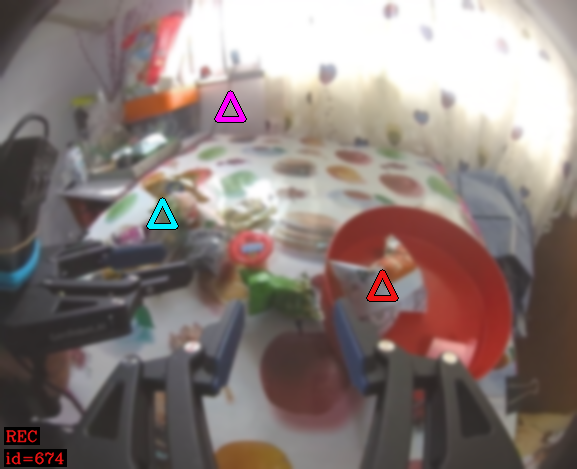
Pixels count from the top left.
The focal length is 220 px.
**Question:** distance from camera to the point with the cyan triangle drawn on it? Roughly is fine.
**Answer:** 25 centimeters

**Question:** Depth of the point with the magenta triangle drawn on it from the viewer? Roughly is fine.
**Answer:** 66 centimeters

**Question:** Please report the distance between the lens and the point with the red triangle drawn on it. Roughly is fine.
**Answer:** 16 centimeters

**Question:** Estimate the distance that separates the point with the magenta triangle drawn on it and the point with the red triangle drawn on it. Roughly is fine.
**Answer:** 78 centimeters

